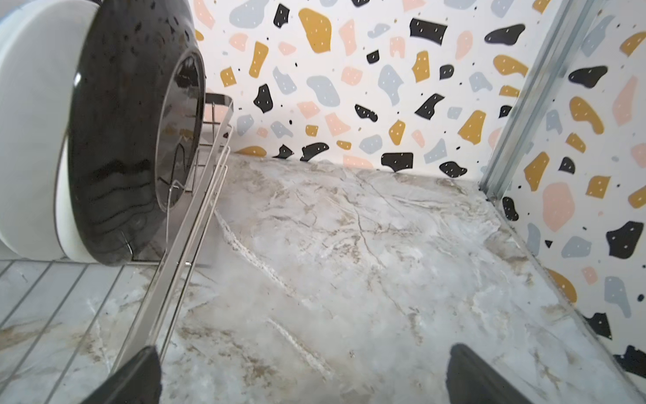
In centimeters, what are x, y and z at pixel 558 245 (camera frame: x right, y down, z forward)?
(31.9, 5.5, 42.1)

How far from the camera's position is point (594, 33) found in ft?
1.294

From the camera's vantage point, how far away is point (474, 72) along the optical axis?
1.502 feet

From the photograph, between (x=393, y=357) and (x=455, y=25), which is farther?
(x=455, y=25)

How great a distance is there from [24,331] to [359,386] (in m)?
0.265

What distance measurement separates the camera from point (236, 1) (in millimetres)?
407

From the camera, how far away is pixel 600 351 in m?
0.288

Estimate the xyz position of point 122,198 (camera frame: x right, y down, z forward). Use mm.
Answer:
(-133, -2, 186)

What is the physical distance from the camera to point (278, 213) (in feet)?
1.233

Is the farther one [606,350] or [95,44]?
[606,350]

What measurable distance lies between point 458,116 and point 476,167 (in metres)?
0.100

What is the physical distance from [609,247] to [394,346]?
11.45 inches

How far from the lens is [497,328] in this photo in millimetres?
287

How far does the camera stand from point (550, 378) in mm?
256

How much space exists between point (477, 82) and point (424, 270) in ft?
1.002

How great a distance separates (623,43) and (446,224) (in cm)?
28.0

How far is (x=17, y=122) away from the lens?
0.513ft

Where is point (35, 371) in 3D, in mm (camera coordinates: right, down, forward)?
(-205, 113, 199)

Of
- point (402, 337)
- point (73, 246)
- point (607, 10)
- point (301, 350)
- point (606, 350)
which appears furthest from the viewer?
point (607, 10)

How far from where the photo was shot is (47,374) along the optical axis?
199mm

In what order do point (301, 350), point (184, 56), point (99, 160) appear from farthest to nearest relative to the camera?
1. point (301, 350)
2. point (184, 56)
3. point (99, 160)

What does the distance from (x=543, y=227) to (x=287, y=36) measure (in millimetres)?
457

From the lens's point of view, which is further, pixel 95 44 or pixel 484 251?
pixel 484 251
